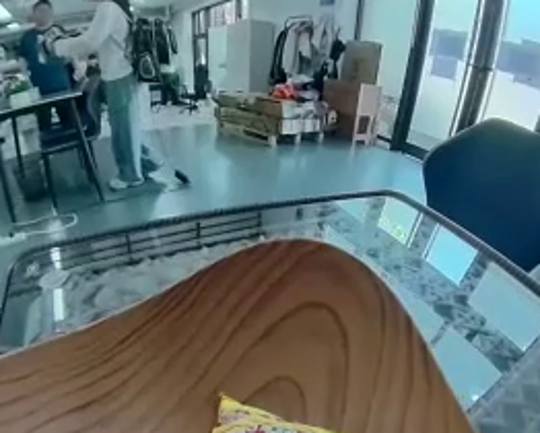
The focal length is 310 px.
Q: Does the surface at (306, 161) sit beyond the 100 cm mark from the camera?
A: Yes.
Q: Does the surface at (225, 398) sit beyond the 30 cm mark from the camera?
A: No.
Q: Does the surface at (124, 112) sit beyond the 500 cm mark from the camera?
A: No.
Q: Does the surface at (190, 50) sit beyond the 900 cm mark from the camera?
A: No.
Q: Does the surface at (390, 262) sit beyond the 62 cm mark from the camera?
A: No.
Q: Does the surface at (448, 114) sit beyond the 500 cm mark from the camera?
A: No.
